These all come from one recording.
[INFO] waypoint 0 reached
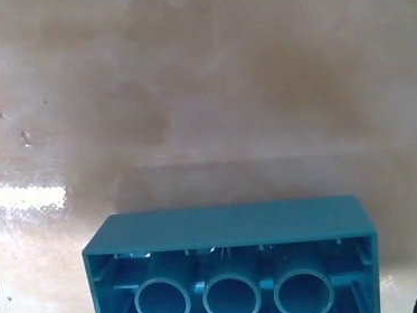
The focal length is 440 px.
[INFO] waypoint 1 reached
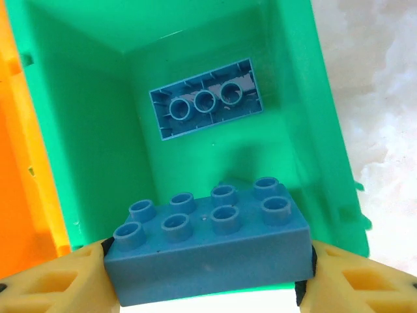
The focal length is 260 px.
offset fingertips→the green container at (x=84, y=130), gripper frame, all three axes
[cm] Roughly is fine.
6cm left, 3cm up and 5cm forward

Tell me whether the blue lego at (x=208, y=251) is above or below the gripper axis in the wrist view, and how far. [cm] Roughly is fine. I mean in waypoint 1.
2cm up

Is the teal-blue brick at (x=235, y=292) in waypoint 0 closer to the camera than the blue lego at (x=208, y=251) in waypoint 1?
No

